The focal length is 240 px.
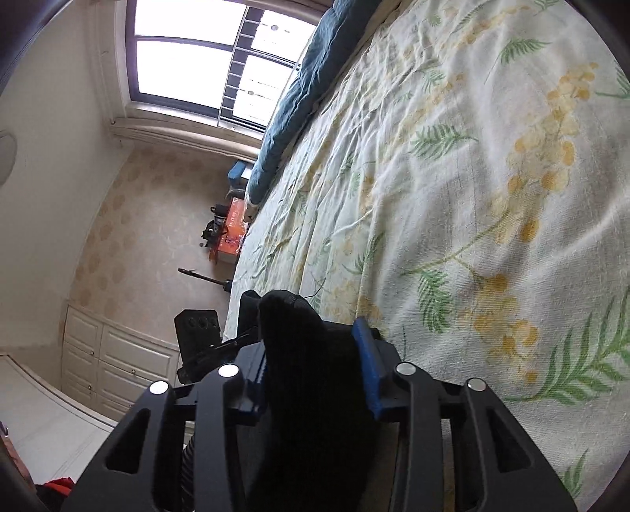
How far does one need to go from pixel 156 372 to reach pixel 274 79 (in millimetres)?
2697

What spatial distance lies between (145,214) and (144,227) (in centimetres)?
13.9

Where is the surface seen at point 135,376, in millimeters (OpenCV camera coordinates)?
(-1729, 1055, 1629)

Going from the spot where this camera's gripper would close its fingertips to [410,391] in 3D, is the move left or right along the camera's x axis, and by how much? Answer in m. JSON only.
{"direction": "right", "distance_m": 0.028}

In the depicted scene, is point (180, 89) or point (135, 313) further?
point (135, 313)

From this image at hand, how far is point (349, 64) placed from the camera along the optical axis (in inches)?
17.27

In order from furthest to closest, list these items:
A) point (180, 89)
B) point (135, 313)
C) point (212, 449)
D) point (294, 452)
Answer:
point (135, 313) > point (180, 89) > point (294, 452) > point (212, 449)

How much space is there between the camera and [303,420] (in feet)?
0.279

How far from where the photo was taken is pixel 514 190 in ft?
0.243

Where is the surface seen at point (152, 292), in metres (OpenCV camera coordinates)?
(-1.585, 0.264, 1.928)

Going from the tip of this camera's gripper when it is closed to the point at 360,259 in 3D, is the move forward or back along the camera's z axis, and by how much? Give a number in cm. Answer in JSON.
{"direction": "forward", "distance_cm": 5.4}

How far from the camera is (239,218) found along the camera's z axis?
204.3 cm

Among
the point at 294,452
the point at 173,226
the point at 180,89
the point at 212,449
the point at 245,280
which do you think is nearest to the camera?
the point at 212,449

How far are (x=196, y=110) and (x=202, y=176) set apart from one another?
2.528ft

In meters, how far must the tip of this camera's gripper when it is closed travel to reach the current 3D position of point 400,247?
0.069

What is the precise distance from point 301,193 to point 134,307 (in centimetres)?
228.2

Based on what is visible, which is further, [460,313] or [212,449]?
[460,313]

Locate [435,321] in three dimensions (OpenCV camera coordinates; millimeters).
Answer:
(55, 26, 101)

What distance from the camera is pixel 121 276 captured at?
1805 millimetres

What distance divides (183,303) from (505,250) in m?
2.417

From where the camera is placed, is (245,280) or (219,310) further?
(219,310)

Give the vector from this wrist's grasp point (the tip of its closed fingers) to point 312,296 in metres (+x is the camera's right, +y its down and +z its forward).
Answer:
(-0.007, -0.004, 0.121)

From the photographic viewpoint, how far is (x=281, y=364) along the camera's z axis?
0.087 meters

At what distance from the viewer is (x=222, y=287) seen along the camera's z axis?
220.5cm

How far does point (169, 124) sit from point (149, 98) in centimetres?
41.3

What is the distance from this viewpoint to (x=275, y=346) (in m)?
0.088

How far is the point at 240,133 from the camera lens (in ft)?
6.154
